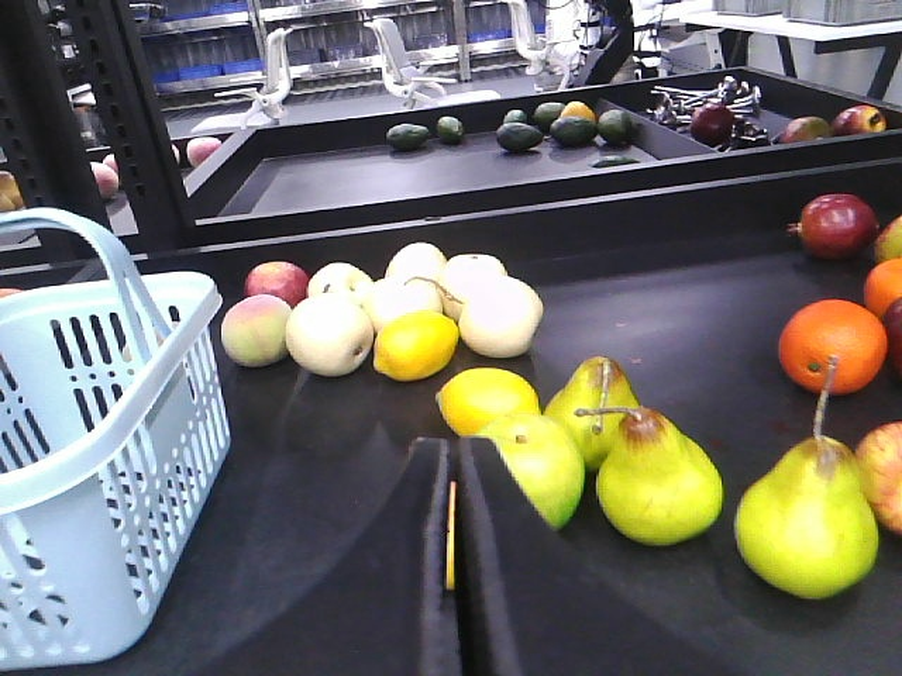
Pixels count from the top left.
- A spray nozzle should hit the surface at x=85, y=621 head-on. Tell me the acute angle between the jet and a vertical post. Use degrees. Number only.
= 86
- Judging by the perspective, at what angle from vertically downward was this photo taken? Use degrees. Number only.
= 62
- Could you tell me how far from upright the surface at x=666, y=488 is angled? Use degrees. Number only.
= 34
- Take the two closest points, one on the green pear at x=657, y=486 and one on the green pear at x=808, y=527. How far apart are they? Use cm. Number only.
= 1.2
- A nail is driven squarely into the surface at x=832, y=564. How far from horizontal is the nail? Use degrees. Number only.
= 21
